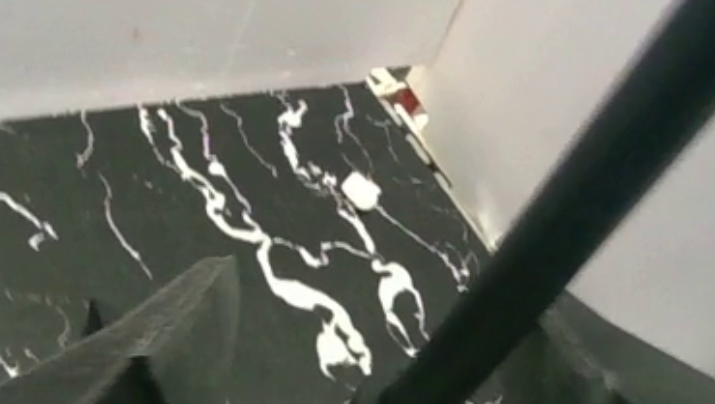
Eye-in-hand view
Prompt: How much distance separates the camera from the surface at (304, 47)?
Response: 0.423 m.

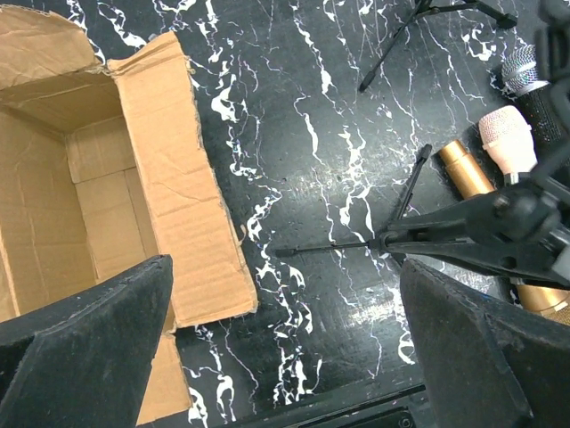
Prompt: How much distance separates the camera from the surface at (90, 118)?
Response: 0.444 m.

